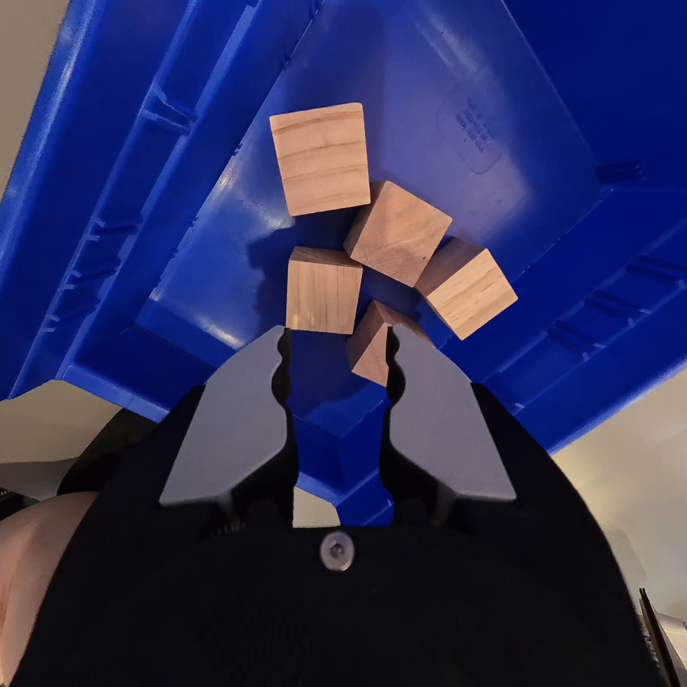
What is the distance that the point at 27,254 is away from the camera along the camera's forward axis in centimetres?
8.8

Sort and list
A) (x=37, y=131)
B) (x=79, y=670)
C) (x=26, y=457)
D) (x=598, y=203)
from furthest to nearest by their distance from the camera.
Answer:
(x=26, y=457) > (x=598, y=203) > (x=37, y=131) > (x=79, y=670)

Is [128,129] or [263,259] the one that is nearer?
[128,129]

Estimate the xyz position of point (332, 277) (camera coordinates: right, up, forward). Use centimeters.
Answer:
(-0.6, 3.4, 15.4)

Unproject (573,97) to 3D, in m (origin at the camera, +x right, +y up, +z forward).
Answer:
(0.118, 0.127, 0.153)

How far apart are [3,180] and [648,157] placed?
33.6 cm

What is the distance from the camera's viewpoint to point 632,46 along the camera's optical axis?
120 millimetres

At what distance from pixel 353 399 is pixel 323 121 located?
184 millimetres

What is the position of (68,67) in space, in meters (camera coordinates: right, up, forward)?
(-0.061, 0.061, 0.065)

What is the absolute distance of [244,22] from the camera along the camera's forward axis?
10.0cm

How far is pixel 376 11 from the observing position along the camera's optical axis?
137 millimetres

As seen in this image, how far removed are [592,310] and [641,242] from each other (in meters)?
0.042

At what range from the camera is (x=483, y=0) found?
0.138m

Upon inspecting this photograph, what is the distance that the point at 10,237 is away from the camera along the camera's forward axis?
0.080 metres

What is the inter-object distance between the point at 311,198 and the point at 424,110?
0.082 m

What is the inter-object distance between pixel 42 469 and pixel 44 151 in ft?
0.994

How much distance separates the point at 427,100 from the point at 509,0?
4.9 cm

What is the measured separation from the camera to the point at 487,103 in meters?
0.157

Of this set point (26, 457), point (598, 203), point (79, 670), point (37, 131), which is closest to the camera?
point (79, 670)

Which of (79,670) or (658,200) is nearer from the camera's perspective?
(79,670)

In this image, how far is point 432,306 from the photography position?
6.88 inches

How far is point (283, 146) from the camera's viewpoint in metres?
0.126
